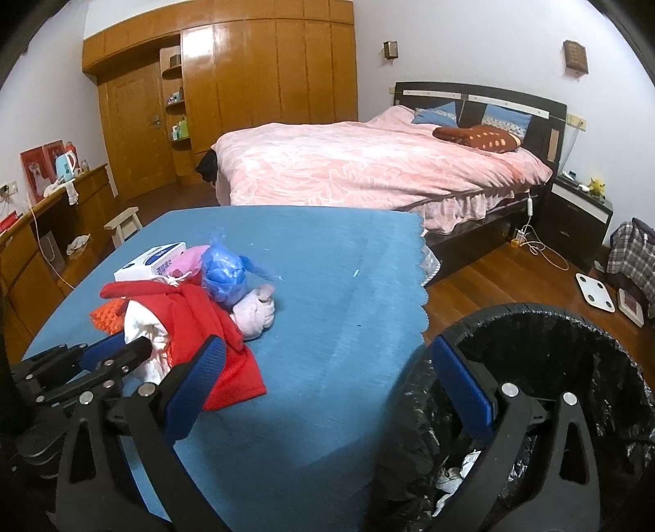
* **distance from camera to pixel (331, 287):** 283 millimetres
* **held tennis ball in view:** no
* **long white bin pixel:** no long white bin in view
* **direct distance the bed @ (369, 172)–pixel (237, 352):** 633 millimetres
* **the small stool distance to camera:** 1361 millimetres
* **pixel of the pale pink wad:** (256, 315)
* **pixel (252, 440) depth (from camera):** 146 millimetres
